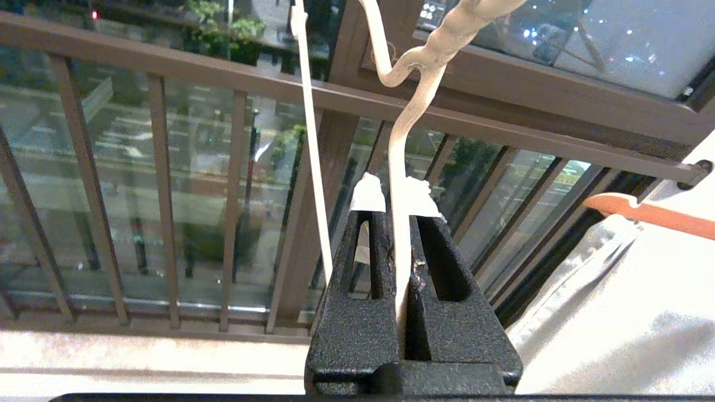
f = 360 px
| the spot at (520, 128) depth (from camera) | 639 millimetres |
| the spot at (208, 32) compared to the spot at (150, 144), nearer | The spot at (208, 32) |
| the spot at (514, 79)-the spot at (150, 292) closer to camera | The spot at (514, 79) |
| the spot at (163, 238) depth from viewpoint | 806 millimetres |
